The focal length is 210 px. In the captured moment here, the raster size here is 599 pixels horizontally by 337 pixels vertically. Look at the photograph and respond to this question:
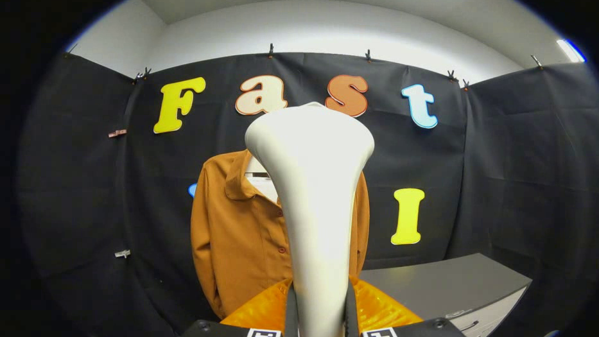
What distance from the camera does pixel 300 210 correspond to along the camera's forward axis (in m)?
0.108

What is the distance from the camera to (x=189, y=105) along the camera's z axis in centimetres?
88.2

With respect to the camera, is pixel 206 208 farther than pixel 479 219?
No

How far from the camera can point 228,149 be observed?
34.32 inches

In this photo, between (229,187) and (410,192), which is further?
(410,192)

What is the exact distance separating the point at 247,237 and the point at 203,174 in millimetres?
208

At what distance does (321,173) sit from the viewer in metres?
0.110

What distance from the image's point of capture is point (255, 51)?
94.5 centimetres

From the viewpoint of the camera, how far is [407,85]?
88.6 centimetres

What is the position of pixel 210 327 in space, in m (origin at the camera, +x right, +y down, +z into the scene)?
(-0.041, 0.073, 0.056)

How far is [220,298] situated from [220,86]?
97.7cm

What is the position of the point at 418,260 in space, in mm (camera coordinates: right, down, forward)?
(614, 545, 866)

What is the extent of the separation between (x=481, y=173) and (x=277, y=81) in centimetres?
112.7

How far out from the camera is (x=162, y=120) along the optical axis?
0.870 metres

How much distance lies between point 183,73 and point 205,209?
0.942m

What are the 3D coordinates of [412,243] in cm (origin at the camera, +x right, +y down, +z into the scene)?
(55.6, 41.9, 86.8)

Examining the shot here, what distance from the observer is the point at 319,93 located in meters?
0.902

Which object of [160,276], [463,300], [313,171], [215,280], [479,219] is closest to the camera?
[313,171]

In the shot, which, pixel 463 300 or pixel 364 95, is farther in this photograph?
pixel 364 95

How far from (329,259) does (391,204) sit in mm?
881

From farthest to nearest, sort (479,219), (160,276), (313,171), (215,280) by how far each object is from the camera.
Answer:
(160,276) → (479,219) → (215,280) → (313,171)

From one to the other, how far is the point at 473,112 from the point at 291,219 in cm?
126.9

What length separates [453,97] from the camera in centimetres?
87.5
